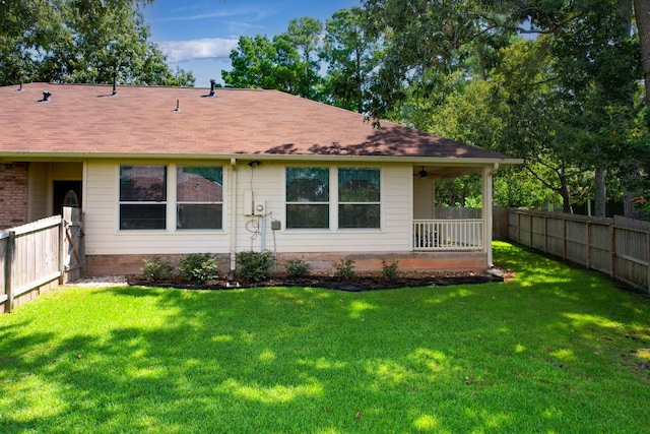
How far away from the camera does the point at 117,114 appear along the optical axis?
39.8ft

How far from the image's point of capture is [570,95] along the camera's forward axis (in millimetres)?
14344

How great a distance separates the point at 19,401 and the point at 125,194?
689 cm

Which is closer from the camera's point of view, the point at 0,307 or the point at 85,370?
the point at 85,370

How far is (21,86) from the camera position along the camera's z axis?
13.8m

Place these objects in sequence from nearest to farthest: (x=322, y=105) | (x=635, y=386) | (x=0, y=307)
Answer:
(x=635, y=386) → (x=0, y=307) → (x=322, y=105)

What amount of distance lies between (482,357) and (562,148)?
853cm

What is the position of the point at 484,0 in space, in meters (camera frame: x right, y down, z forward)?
(4.19, -5.67, 11.77)

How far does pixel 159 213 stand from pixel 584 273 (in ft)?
33.5

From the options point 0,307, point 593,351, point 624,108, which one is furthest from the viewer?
point 624,108

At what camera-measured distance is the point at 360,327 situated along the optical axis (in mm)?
6336

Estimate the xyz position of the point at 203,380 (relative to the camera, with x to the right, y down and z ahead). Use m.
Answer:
(-1.18, 1.59, 4.36)

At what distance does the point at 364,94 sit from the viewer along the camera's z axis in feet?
35.4

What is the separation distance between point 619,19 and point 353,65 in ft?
63.7

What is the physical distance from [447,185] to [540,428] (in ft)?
70.6

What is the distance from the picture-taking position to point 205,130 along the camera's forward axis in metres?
11.3

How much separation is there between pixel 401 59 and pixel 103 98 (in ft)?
29.5

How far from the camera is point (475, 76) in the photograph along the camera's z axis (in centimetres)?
3541

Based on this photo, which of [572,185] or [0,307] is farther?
[572,185]

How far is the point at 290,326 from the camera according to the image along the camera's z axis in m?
6.38

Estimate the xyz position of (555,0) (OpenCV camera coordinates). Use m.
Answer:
(5.76, -5.41, 11.23)

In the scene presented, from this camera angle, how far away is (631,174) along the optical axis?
7.75 m

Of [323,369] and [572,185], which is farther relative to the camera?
[572,185]
